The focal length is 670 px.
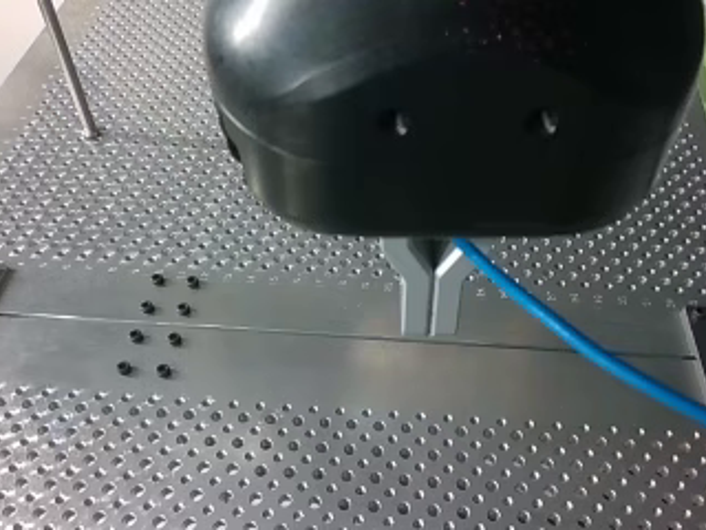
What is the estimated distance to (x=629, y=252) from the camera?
60.0 centimetres

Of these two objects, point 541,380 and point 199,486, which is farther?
point 541,380

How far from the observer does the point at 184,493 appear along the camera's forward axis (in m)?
0.455

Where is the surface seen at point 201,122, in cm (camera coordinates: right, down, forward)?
(-16.2, -15.3, 73.4)

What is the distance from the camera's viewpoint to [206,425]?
490mm

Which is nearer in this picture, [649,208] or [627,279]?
[627,279]

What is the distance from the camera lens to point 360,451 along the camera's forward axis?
474 mm

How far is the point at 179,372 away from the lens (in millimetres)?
521

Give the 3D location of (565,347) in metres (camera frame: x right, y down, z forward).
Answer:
(0.171, 0.067, 0.532)

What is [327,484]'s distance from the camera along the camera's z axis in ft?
1.500

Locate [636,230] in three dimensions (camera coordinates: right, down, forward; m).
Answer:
(0.265, -0.032, 0.619)

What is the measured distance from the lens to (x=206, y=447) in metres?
0.477

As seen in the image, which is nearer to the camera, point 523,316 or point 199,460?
point 199,460

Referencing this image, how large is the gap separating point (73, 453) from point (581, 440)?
36.0 cm

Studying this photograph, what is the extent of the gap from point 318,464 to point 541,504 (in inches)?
6.09

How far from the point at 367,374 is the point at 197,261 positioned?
19.1 cm

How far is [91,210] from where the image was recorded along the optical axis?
64.3 cm

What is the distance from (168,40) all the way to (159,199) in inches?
11.45

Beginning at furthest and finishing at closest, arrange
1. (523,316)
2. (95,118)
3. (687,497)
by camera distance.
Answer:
(95,118) → (523,316) → (687,497)

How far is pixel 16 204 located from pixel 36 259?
3.22 inches

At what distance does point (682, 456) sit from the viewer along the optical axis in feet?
1.534

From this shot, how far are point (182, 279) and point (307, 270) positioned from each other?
0.353ft

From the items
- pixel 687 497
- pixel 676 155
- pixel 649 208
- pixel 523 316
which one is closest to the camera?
pixel 687 497
